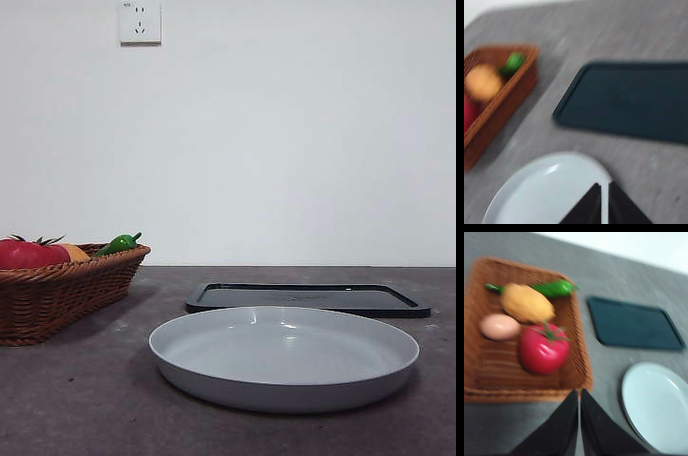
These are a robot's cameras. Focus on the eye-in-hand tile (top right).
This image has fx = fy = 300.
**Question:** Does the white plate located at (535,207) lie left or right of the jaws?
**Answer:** Confirmed: left.

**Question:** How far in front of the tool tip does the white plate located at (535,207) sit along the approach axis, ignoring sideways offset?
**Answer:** 22.8 cm.

